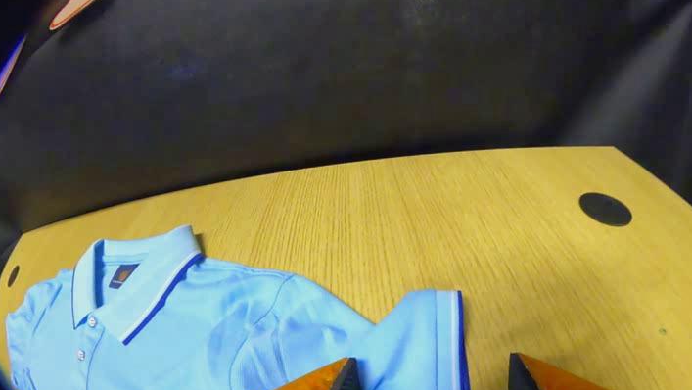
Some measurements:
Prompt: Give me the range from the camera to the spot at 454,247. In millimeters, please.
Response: 211

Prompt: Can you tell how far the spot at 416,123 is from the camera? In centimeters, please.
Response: 32.4

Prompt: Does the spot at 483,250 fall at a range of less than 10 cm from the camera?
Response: Nope

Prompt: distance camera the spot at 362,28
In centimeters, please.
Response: 25.5

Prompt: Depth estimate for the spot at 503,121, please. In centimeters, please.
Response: 32.7

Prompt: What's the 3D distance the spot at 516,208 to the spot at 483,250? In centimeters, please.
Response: 6.7

